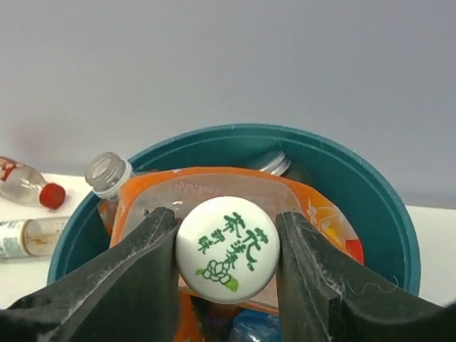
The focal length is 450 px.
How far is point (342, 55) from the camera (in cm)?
51.1
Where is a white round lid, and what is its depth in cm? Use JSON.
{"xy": [226, 245], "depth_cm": 11.6}
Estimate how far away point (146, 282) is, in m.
0.092
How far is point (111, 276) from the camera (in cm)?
8.7
